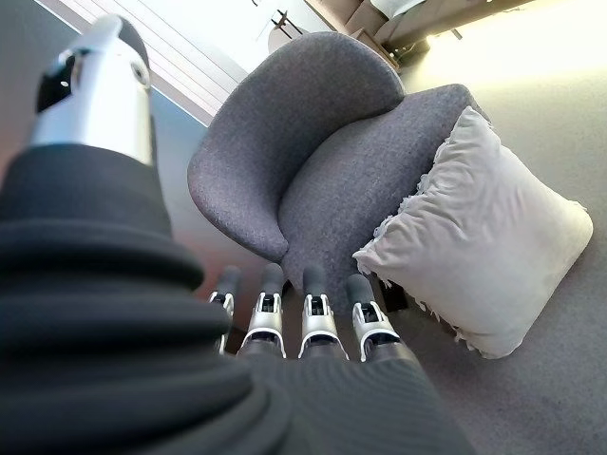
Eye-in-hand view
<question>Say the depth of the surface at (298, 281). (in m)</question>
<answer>0.771 metres</answer>
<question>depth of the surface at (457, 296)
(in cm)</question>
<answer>64.6 centimetres</answer>
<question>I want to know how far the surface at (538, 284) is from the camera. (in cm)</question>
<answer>63.3 centimetres</answer>
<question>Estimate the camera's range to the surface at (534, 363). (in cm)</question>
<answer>67.1 centimetres</answer>
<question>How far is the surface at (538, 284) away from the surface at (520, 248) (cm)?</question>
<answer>8.2 centimetres</answer>
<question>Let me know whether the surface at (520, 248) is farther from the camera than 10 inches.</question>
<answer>yep</answer>
